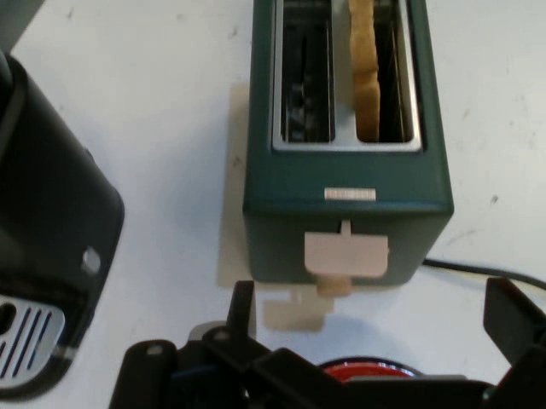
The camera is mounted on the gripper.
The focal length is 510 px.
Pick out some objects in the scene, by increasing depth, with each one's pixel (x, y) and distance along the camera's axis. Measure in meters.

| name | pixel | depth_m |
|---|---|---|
| bread slice | [363, 48] | 0.303 |
| green toaster | [334, 210] | 0.305 |
| red round object | [345, 371] | 0.356 |
| black coffee machine | [61, 220] | 0.373 |

